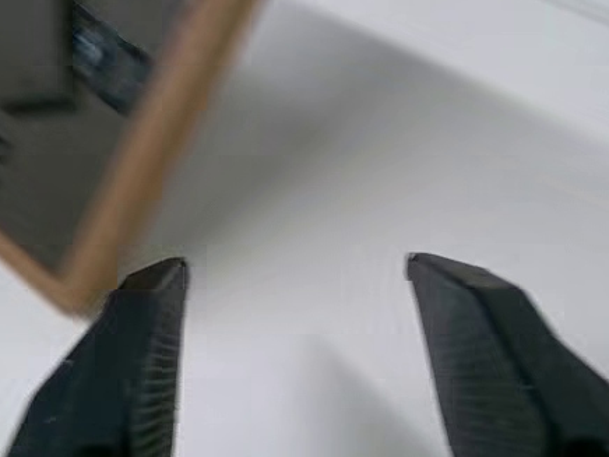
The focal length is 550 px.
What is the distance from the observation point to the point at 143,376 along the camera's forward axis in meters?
0.06

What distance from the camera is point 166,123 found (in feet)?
0.53

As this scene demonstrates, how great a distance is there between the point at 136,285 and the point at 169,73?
0.325 feet

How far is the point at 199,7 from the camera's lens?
15.5 centimetres

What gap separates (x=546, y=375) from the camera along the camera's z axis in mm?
66

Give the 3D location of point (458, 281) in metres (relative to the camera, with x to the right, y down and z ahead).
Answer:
(0.022, 0.008, 0.084)

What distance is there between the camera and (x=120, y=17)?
16.3 centimetres

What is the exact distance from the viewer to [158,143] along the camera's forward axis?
0.17m

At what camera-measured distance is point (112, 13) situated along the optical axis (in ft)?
0.54

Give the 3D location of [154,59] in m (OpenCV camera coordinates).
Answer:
(-0.045, -0.051, 0.162)

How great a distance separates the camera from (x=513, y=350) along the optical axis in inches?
2.71

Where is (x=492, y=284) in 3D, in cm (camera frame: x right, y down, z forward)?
(2.6, 0.8, 8.1)

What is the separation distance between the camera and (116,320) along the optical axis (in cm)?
7.1

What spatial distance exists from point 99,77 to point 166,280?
0.11 meters
